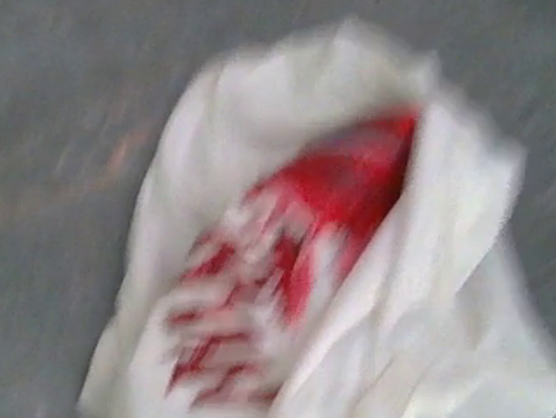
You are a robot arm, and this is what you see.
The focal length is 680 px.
Q: Compare point (511, 85) with point (354, 231): which one is closer to the camera?
A: Point (354, 231).
Q: I want to know how far point (354, 231) is from point (189, 158). (Unit: mm)
A: 100mm.
Q: Depth comparison between point (510, 146) and point (189, 158): which is farther?
A: Point (510, 146).
Q: Let me check the distance from point (300, 32) to point (90, 396). (Unit: mm)
A: 267mm.
Q: Can you tell how far point (90, 396) is from the camera (mm)?
A: 296mm.
Q: How far into the scene is point (300, 32), counting from the camera (mm)?
A: 448mm.
